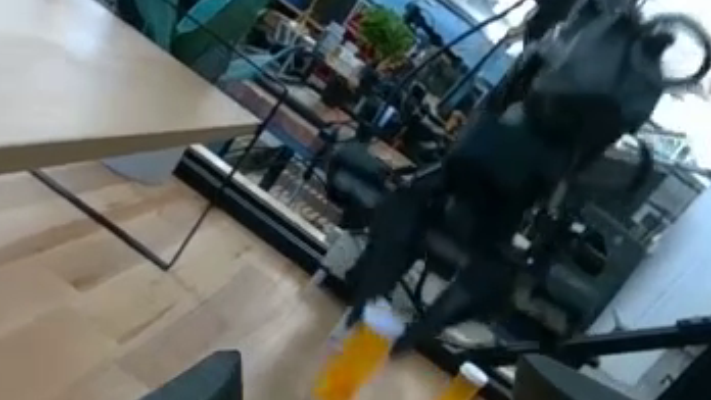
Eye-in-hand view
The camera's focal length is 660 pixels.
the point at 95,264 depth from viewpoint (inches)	19.0
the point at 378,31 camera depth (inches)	104.0
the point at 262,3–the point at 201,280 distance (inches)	10.5
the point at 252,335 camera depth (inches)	21.1
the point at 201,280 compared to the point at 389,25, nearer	point at 201,280
